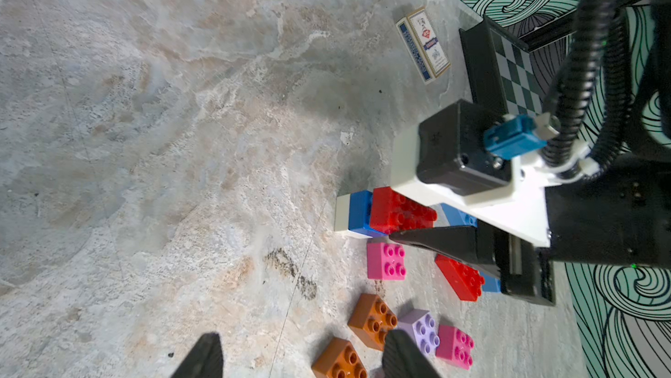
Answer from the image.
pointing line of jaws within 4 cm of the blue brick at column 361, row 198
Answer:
No.
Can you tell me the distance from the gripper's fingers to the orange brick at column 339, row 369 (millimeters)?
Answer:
Around 172 mm.
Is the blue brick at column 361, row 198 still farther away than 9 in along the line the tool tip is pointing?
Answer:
No.
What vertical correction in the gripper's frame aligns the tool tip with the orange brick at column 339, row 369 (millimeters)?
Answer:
147 mm down.
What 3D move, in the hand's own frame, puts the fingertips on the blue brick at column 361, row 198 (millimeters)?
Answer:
52 mm right, 58 mm down and 169 mm forward.
